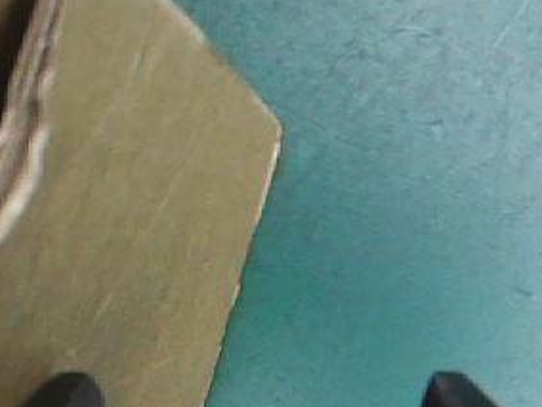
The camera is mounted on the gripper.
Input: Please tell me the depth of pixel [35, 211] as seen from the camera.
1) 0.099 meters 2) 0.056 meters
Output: 1) 0.099 meters
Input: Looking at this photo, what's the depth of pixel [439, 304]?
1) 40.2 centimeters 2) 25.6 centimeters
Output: 2) 25.6 centimeters
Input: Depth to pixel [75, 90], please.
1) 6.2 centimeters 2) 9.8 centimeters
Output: 2) 9.8 centimeters
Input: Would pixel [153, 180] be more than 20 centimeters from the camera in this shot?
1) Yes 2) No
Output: 2) No
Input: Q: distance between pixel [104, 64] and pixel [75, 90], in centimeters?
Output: 0.6 centimeters
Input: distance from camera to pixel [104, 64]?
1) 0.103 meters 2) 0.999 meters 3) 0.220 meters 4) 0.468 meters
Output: 1) 0.103 meters
